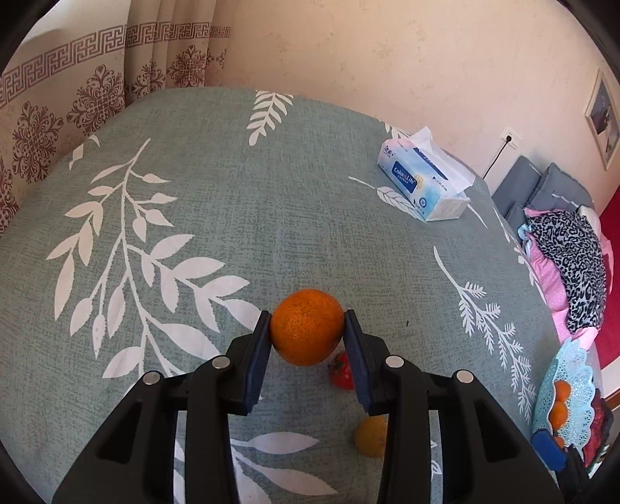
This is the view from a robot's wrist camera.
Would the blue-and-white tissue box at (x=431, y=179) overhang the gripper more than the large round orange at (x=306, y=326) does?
yes
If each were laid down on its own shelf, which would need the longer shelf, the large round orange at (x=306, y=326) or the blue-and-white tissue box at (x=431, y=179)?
the blue-and-white tissue box
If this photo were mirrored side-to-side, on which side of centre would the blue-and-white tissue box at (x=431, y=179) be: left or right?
left
